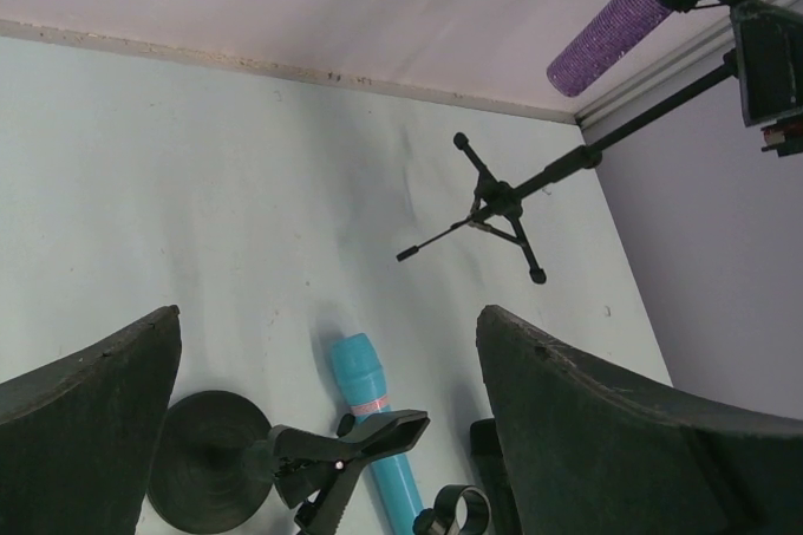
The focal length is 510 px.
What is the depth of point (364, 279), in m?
0.55
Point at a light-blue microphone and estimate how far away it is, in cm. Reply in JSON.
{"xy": [359, 370], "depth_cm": 46.7}
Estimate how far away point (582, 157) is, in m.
0.44
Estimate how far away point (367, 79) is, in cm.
67.3
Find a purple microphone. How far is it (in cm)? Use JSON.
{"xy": [633, 14], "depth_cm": 36.4}
